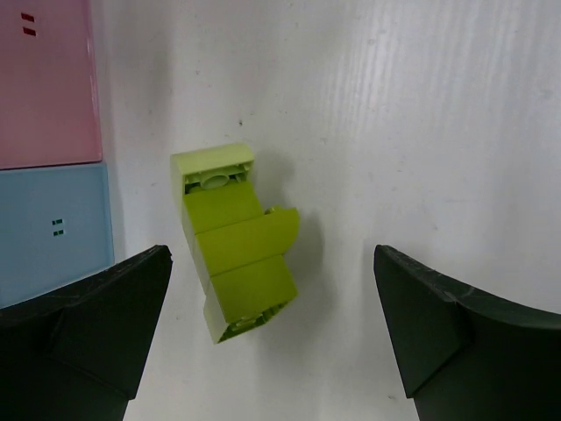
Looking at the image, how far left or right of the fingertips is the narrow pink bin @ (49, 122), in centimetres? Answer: Left: 12.7 centimetres.
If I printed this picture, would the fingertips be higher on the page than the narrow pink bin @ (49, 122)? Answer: No.
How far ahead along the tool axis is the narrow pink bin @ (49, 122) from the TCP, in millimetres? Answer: Approximately 82 millimetres.
